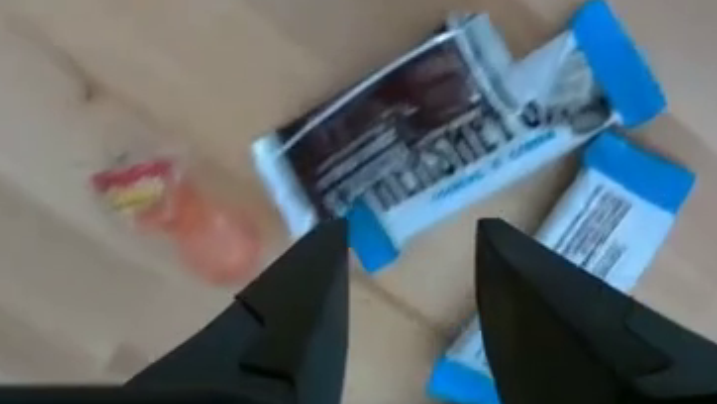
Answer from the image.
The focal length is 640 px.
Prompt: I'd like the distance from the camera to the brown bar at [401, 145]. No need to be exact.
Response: The brown bar at [401, 145] appears at a camera distance of 17 cm.

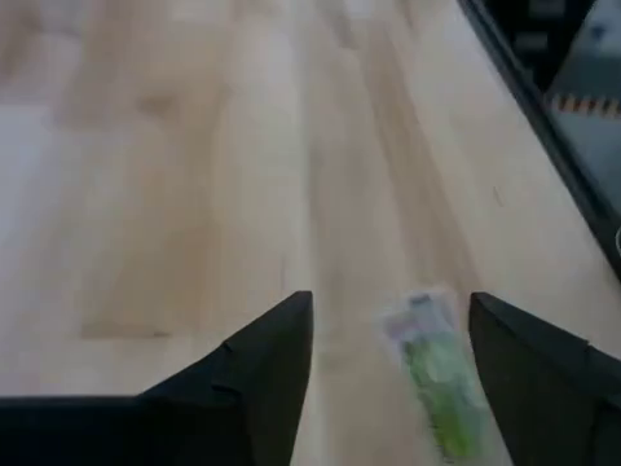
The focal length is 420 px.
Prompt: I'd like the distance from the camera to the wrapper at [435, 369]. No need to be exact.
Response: The wrapper at [435, 369] appears at a camera distance of 15 cm.

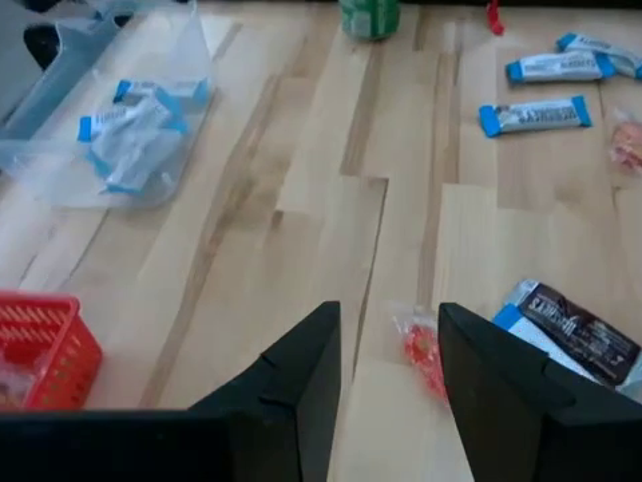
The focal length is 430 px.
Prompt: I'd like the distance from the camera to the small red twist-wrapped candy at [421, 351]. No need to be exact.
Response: The small red twist-wrapped candy at [421, 351] appears at a camera distance of 27 cm.

